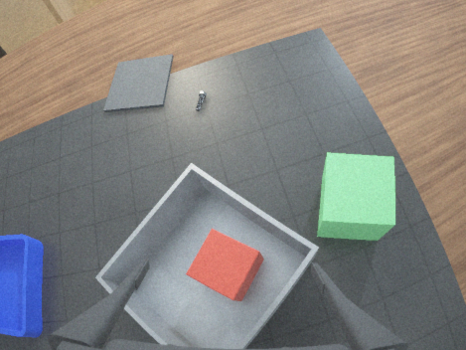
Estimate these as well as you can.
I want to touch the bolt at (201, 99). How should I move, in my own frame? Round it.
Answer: For the jaws to reach the bolt at (201, 99), they need to travel 3 centimetres to the left, 10 centimetres up and 18 centimetres forward.
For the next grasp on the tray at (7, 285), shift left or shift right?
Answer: To reach the tray at (7, 285), the hand has to go left.
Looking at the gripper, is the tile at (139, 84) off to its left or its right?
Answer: Relative to the gripper, the tile at (139, 84) is on the left.
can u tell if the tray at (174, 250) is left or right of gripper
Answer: With the gripper as reference, the tray at (174, 250) sits to the left.
